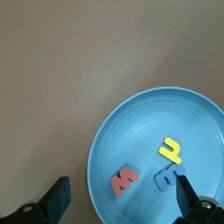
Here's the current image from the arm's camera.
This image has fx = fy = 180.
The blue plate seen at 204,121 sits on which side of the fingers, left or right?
right
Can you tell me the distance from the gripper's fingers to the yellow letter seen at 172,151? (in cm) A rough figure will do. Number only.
9
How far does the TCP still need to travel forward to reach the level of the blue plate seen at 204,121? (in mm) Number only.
85
